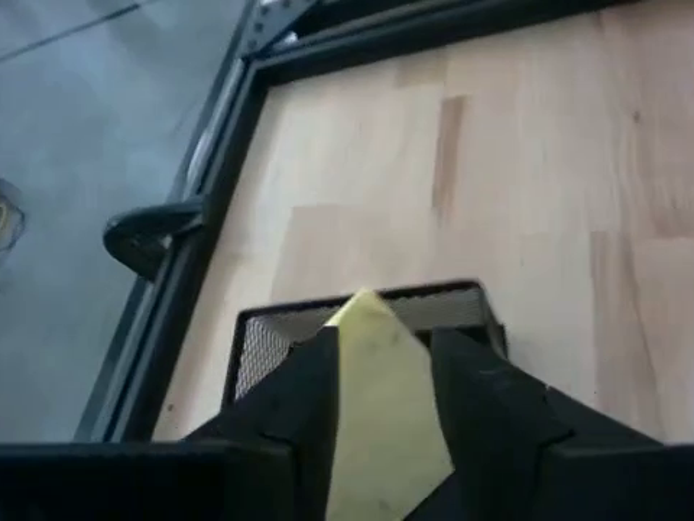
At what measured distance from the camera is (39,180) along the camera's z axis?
229.9 centimetres

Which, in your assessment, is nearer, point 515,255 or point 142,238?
point 515,255

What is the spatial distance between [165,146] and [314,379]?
2112 millimetres

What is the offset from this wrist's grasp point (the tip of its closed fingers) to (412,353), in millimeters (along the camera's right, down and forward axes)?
(14, 14, 59)

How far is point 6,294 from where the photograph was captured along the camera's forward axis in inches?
76.41

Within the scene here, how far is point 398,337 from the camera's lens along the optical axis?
0.165 metres

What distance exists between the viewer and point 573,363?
0.184 metres

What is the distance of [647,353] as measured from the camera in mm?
175

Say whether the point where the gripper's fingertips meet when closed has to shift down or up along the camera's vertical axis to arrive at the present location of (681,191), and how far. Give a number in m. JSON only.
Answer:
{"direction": "up", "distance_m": 0.049}

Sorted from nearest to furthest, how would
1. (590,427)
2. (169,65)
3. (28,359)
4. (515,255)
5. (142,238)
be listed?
(590,427), (515,255), (142,238), (28,359), (169,65)

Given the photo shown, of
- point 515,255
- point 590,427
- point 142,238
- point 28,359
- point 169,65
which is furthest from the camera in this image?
point 169,65

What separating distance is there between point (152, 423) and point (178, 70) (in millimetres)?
2351

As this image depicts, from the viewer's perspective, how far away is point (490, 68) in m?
0.277

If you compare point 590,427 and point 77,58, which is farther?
point 77,58

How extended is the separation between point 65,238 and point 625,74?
2173 mm

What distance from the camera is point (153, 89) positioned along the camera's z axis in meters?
2.269

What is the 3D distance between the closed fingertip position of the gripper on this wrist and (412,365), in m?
0.064

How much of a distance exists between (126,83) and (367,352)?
8.892 ft

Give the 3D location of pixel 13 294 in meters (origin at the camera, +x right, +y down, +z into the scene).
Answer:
(-1.388, 0.142, 1.921)

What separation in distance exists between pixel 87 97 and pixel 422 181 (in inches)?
111.19

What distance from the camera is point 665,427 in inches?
6.38

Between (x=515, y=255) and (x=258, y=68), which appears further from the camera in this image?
(x=258, y=68)

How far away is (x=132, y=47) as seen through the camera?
2.617m

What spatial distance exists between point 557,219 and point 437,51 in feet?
0.491

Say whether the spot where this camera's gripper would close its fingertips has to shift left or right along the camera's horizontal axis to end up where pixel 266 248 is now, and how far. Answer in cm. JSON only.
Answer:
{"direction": "left", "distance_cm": 5.8}

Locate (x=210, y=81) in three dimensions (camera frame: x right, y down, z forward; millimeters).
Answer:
(-610, -795, 2081)

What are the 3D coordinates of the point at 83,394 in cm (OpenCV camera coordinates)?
(-84.7, 42.9, 148.2)
